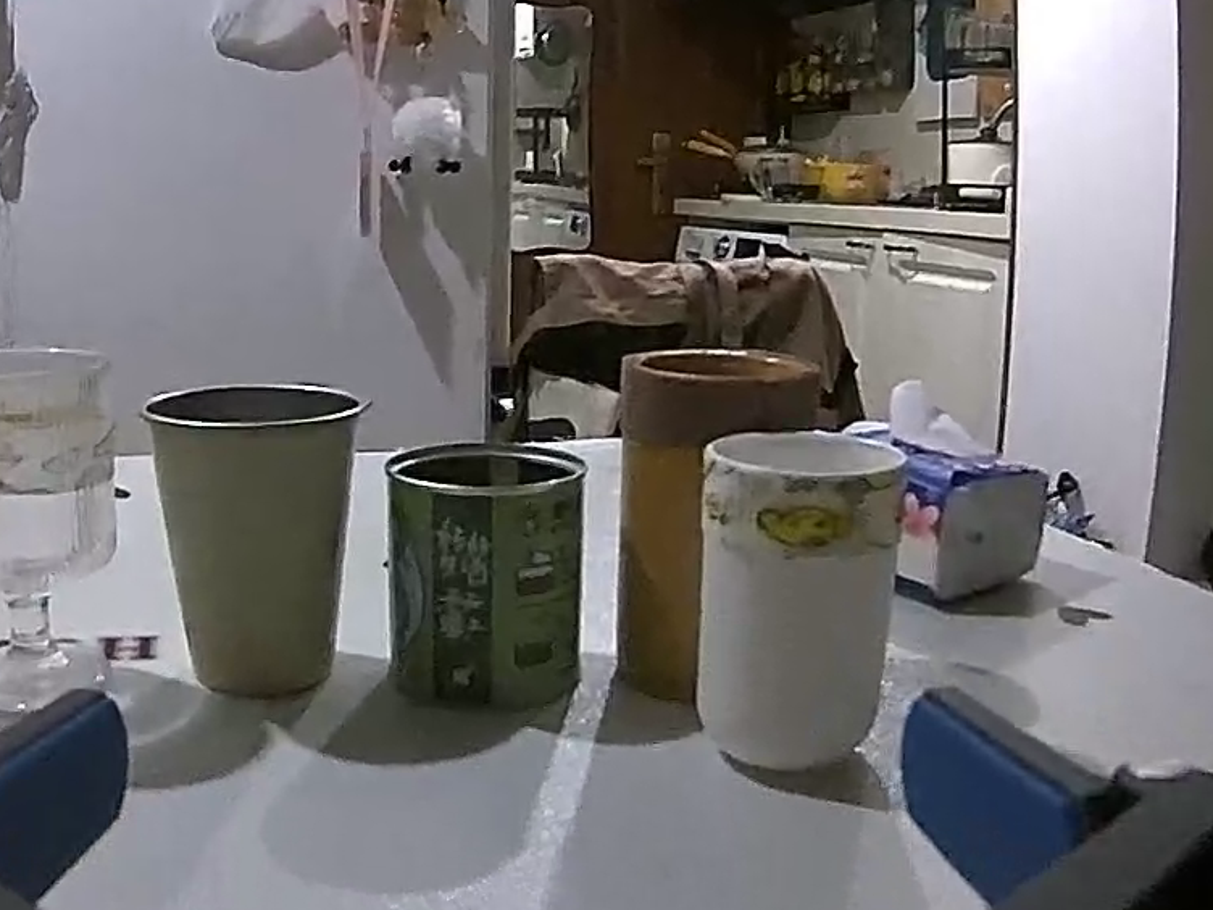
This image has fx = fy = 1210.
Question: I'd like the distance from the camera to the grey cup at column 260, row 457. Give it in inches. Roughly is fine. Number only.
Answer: 16

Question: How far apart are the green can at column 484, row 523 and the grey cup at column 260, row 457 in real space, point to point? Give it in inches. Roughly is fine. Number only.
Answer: 3

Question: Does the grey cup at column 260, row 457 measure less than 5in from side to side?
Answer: Yes.

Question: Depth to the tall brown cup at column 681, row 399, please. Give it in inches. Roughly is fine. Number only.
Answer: 16

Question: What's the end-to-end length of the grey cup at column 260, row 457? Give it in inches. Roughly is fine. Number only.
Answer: 5

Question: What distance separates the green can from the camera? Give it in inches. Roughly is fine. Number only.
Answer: 16

